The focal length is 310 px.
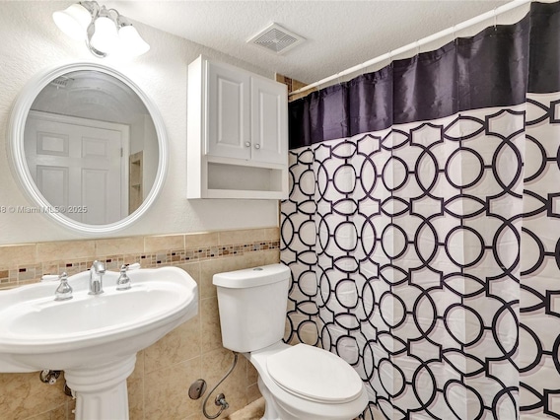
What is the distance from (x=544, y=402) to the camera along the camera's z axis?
3.51 ft

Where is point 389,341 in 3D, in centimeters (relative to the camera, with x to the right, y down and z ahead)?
(53, 64, 151)

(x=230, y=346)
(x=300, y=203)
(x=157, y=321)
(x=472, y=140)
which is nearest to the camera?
(x=157, y=321)

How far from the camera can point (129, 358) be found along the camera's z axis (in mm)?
1105

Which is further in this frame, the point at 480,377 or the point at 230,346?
the point at 230,346

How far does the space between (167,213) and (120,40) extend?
784mm

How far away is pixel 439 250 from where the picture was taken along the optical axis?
134cm

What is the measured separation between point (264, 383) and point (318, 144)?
1.32 metres

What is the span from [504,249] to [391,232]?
0.44 metres

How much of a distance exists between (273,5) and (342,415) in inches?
68.5

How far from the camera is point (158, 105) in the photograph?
1543mm

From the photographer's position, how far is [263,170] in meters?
2.02

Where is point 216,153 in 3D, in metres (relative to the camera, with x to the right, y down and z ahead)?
(-0.33, -0.29, 1.60)

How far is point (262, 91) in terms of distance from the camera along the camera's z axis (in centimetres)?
181

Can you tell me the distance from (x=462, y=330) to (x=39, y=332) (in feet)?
5.21

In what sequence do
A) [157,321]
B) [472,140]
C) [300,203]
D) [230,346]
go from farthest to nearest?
[300,203] > [230,346] > [472,140] > [157,321]

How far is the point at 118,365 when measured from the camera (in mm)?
1062

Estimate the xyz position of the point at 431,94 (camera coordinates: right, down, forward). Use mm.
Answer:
(670, -514, 1377)

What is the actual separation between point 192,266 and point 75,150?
0.76 m

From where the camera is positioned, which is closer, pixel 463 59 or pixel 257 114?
pixel 463 59

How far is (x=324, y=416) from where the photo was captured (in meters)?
1.20

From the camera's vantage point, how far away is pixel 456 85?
50.8 inches

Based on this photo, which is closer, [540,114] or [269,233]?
[540,114]
